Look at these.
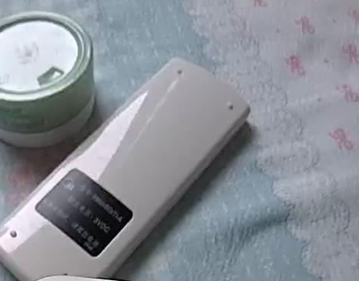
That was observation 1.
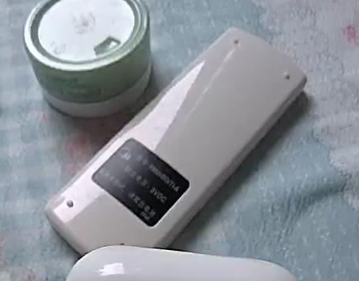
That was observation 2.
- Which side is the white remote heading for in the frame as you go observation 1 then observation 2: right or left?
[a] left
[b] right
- b
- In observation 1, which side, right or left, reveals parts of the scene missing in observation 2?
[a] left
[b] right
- b
